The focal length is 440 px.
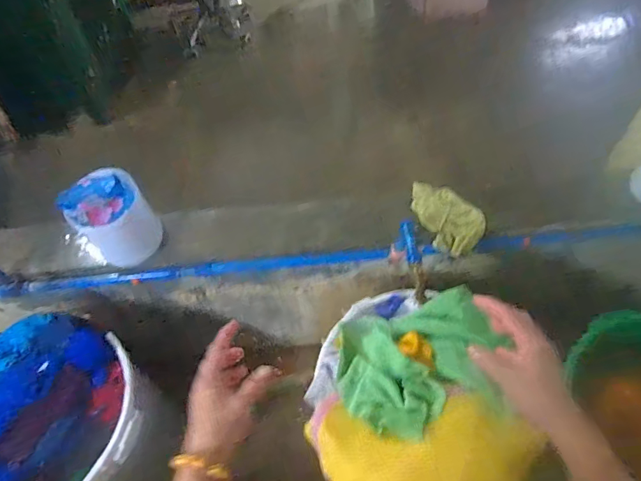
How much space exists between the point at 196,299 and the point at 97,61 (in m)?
1.63

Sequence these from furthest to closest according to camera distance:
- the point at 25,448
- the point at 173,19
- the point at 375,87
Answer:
the point at 375,87
the point at 173,19
the point at 25,448

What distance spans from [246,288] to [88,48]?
168.5 centimetres

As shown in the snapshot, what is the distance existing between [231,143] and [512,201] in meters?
1.78

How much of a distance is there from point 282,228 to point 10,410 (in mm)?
698

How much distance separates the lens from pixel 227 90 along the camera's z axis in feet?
8.65

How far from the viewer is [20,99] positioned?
2.12 meters

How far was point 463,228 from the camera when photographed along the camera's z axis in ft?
3.30

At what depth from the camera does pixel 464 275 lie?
3.821 ft

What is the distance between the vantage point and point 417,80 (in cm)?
270.0

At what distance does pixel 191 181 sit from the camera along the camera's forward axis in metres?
2.67

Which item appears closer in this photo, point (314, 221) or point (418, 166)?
point (314, 221)

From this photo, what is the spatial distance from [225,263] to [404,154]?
1.97 meters

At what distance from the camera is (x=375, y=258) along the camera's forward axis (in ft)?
3.65

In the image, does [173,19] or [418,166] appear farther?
[418,166]

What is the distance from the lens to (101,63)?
2.20 m

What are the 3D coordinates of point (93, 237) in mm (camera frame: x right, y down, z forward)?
(-469, -6, 910)

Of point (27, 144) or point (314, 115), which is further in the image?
point (314, 115)

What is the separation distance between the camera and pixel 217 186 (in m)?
2.74

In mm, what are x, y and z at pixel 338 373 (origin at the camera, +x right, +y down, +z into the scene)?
(39, 278, 922)

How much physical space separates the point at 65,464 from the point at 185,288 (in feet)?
1.46

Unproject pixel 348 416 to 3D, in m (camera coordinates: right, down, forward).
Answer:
(0.055, 0.345, 0.862)

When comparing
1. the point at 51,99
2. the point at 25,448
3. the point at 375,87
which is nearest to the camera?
the point at 25,448
